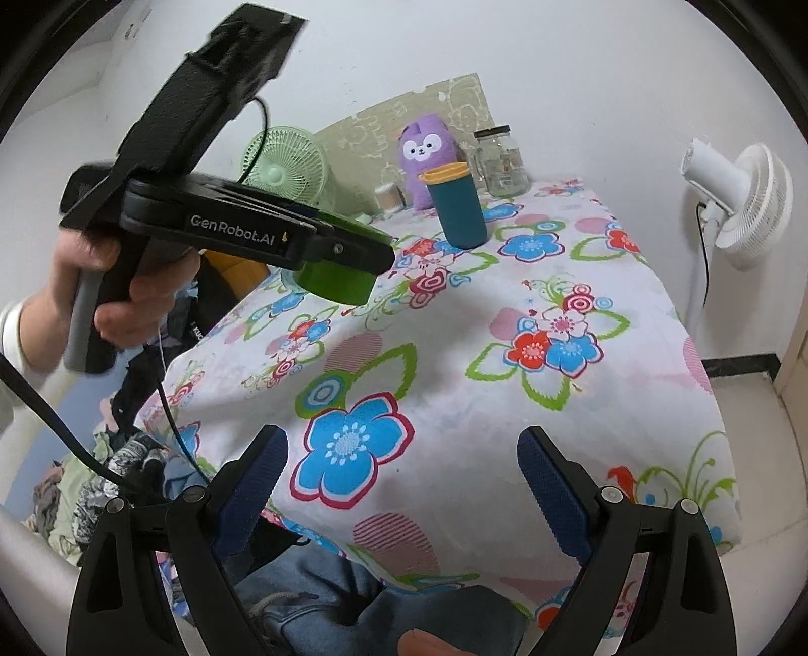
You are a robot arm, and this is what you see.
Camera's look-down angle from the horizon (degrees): 31
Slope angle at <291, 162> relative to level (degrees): 88
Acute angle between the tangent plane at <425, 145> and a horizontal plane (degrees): 52
